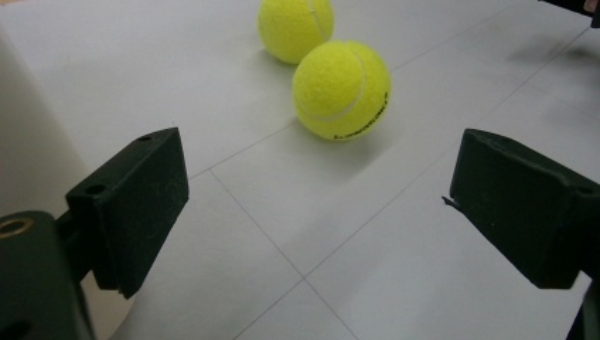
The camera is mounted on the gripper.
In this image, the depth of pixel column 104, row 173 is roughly 69 mm.
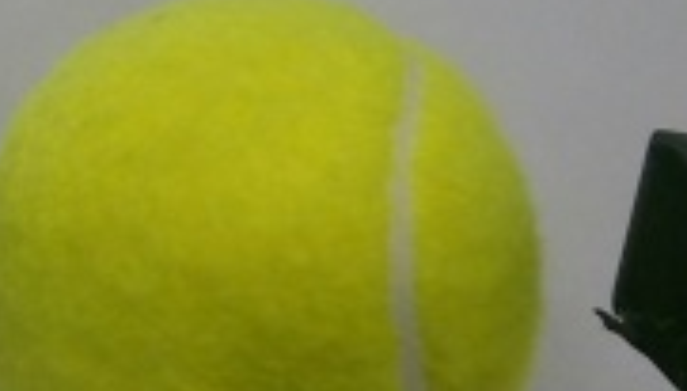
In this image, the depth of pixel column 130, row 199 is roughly 68 mm.
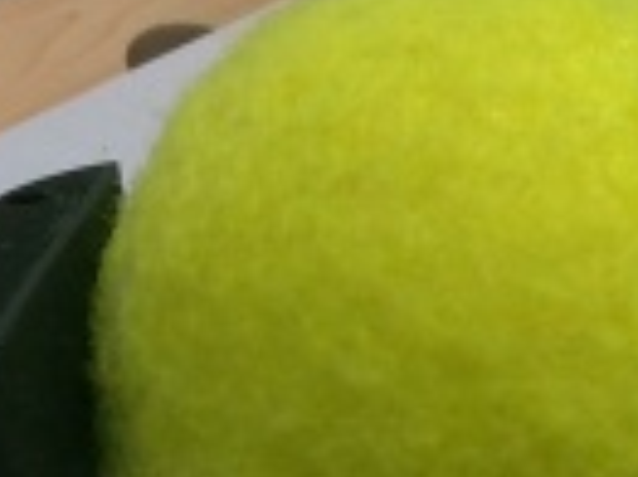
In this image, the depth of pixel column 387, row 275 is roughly 73 mm.
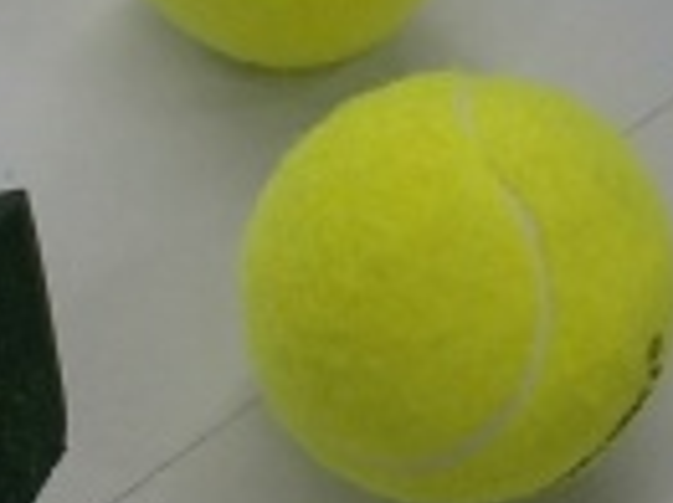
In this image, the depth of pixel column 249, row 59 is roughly 226 mm.
